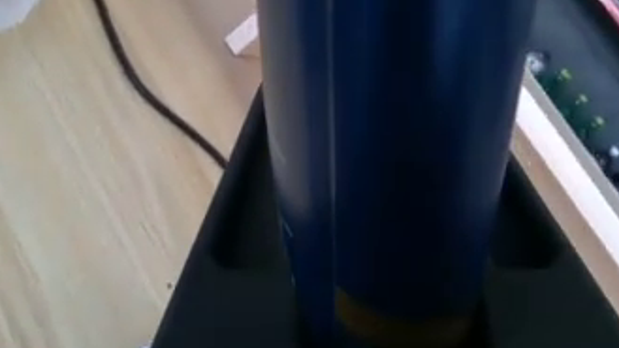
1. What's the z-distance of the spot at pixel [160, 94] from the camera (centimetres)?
38.7
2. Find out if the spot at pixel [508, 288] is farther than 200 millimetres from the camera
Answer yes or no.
No.
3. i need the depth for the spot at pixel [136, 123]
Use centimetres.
35.2
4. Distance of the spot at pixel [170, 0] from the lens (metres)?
0.469
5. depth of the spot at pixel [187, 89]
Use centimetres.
41.6
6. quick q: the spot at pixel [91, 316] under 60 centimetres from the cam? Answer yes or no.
Yes.
